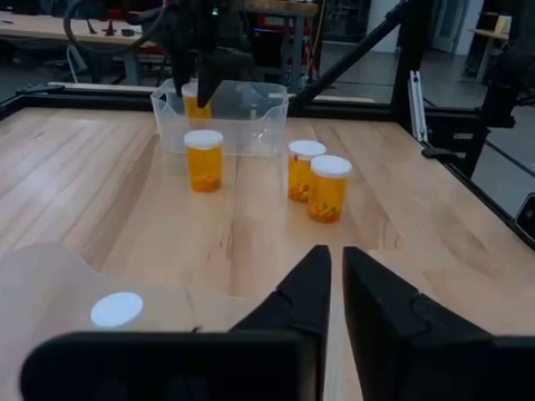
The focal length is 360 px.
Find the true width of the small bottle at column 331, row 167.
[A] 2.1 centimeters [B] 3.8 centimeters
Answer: B
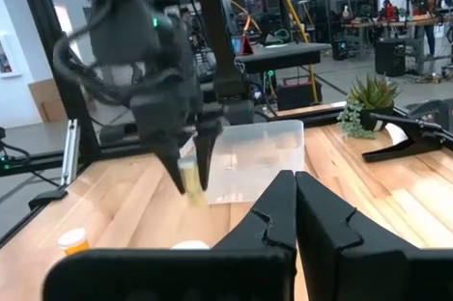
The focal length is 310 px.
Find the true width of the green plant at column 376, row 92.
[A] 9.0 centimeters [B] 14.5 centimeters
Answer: A
